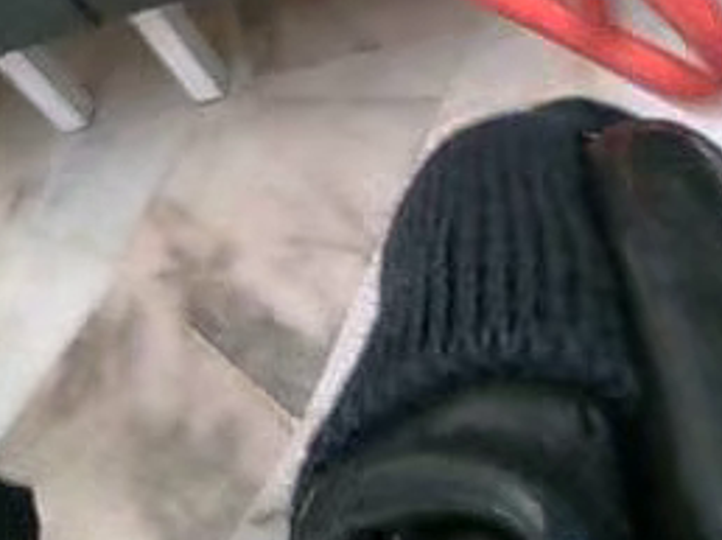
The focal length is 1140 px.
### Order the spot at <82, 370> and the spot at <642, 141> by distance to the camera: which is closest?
the spot at <642, 141>

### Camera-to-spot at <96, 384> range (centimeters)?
111.5 cm

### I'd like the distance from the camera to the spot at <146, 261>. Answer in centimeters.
117.5 cm

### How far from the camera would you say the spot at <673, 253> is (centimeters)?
6.7 cm

